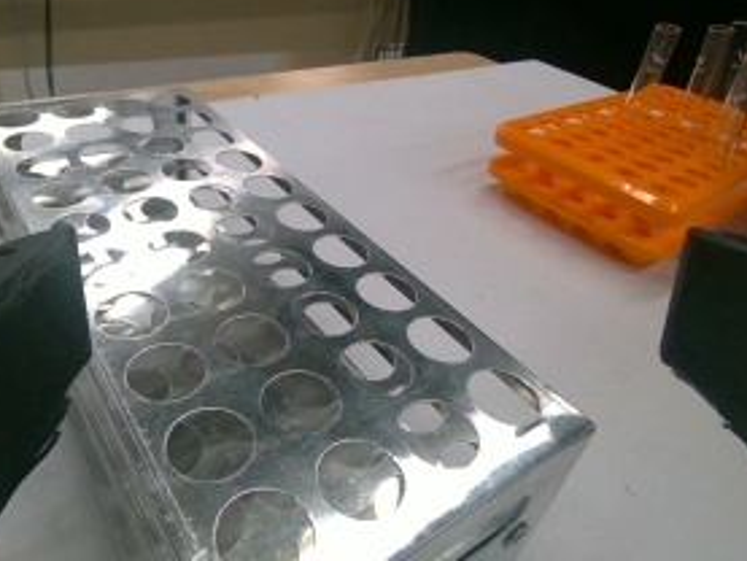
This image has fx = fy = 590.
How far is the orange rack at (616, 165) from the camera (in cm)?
37.8
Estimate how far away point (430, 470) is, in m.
0.13
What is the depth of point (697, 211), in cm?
32.6
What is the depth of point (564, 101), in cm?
59.2
